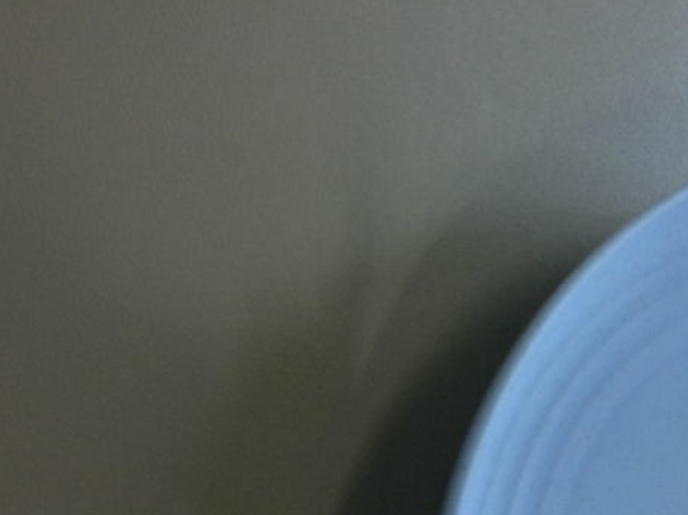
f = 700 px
| viewer distance to the surface at (332, 155) | 16.0cm |
| distance the surface at (334, 44) to the surface at (423, 121) | 2.7cm |
| true distance the surface at (332, 155) to the surface at (358, 111) | 1.2cm |
| Euclidean distance the surface at (535, 355) to the surface at (190, 418) | 7.9cm |
| depth to the surface at (423, 121) | 16.6cm |
| the surface at (535, 355) camera depth | 16.1cm |
| viewer distance to the surface at (432, 174) | 16.7cm |
